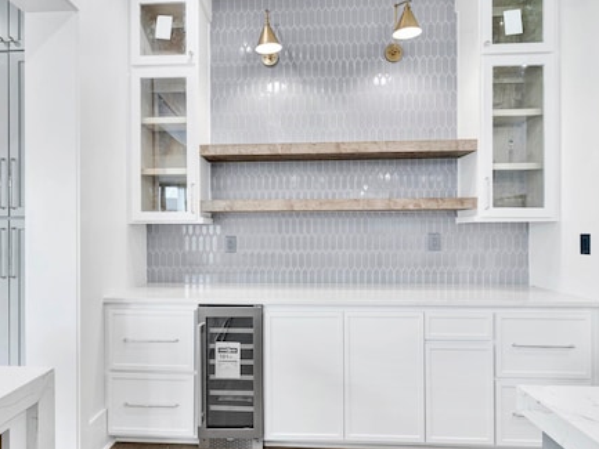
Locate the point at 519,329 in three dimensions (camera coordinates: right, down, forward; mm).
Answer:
(1173, 564, 2541)

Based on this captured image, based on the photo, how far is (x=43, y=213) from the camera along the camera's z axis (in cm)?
229

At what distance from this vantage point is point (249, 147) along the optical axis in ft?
9.78

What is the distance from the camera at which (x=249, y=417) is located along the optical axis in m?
2.55

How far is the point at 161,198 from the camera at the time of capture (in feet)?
9.76

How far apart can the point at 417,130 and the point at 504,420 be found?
1.88 metres

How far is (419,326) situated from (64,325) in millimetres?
1844

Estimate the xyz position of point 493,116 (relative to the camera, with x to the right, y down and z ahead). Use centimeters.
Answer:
(117, -65, 292)

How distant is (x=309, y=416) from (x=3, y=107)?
244cm

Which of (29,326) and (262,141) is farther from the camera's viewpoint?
(262,141)

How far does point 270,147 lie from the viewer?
298 centimetres

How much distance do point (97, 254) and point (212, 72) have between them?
156 centimetres

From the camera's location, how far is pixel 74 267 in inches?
89.9

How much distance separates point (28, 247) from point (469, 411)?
8.05 ft

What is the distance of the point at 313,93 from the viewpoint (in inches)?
131

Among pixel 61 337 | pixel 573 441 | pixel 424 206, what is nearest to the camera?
pixel 573 441

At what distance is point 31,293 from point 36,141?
762 millimetres

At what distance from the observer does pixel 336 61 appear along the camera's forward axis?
3324 mm

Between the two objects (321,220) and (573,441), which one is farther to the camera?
(321,220)

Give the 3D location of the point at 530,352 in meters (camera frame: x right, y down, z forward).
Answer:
(1.23, 0.69, 2.54)

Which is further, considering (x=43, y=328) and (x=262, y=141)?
(x=262, y=141)

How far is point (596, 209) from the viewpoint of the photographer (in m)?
2.53

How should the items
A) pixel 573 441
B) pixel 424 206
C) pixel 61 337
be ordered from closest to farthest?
pixel 573 441, pixel 61 337, pixel 424 206
